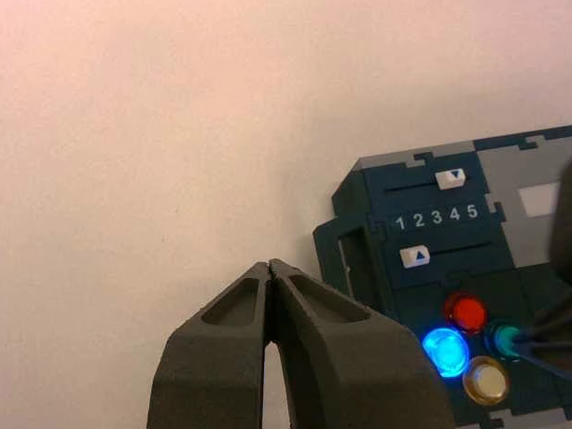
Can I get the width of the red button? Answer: 27 millimeters
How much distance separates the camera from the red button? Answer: 295 millimeters
